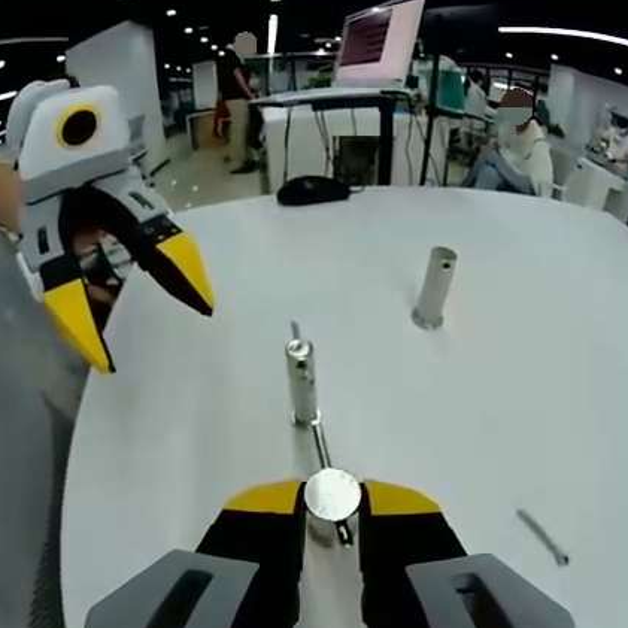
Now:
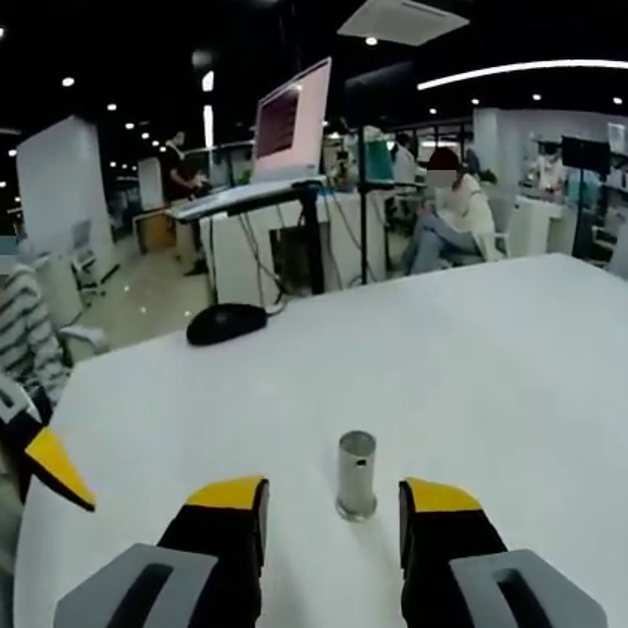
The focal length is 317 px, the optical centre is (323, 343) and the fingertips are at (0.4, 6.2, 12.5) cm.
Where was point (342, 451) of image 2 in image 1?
[431, 259]
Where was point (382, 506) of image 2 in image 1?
[446, 325]
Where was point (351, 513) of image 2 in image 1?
[424, 322]
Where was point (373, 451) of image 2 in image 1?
[454, 262]
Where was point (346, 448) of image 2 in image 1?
[435, 255]
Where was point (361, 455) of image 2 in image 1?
[447, 259]
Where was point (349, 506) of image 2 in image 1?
[424, 316]
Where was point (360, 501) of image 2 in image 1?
[432, 315]
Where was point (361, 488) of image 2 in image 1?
[435, 304]
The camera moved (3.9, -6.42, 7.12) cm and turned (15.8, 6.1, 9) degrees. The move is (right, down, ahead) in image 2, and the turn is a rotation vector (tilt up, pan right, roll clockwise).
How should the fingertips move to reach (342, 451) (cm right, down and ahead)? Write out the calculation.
Match in image 1: (431, 259)
Lens distortion: too large to triangulate
Depth ≈ 15.3 cm
Right of the camera ≈ 0.9 cm
Down from the camera ≈ 5.5 cm
Offset = (right, down, depth) - fingertips = (0.9, 5.5, 15.3) - (0.4, 6.2, 12.5) = (0.5, -0.7, 2.8) cm
Would closing now pinch that exact spot? no
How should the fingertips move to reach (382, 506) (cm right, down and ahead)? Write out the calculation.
Match in image 1: (446, 325)
Lens distortion: too large to triangulate
Depth ≈ 18.4 cm
Right of the camera ≈ 3.8 cm
Down from the camera ≈ 10.6 cm
Offset = (right, down, depth) - fingertips = (3.8, 10.6, 18.4) - (0.4, 6.2, 12.5) = (3.4, 4.4, 5.9) cm
Would closing now pinch that exact spot? no
